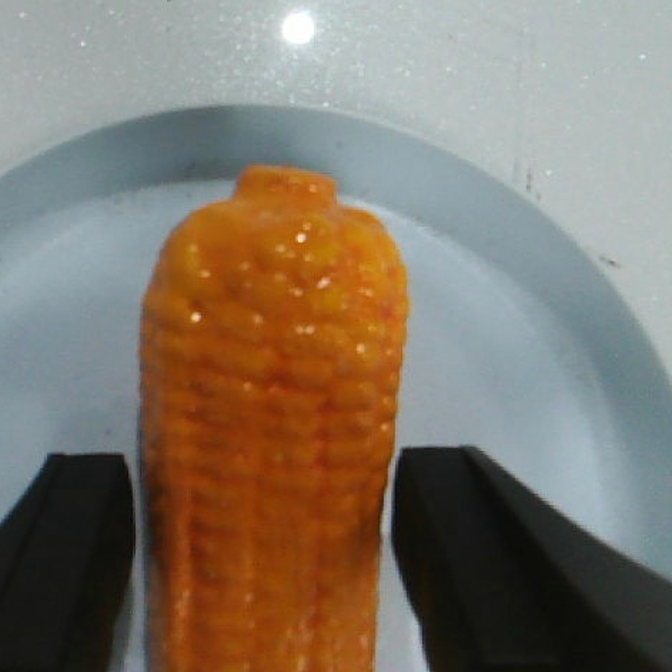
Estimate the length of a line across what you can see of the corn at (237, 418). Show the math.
Real size ≈ 4.0 cm
Opposite edges: (141, 418), (393, 418)
Apparent size = 393 - 141 = 252 px
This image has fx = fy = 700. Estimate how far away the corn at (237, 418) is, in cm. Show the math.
Distance = focal length * real size / apparent size = 700 * 4.0 / 252 = 11.1 cm
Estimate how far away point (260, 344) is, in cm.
10.3
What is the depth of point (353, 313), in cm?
10.4
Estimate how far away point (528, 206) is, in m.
0.153
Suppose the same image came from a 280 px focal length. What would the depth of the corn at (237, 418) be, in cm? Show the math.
Distance = focal length * real size / apparent size = 280 * 4.0 / 252 = 4.4 cm
